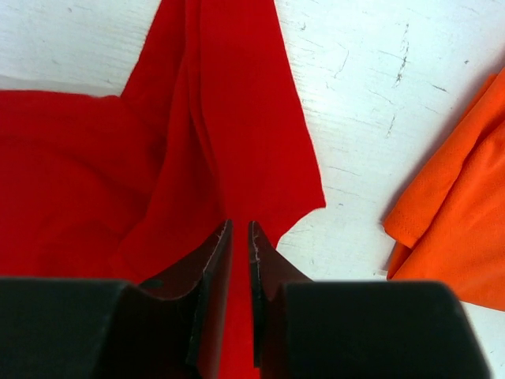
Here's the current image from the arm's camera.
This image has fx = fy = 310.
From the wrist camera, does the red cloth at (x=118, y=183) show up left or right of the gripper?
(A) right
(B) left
(B) left
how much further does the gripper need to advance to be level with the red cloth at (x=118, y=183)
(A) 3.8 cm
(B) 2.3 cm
(A) 3.8 cm
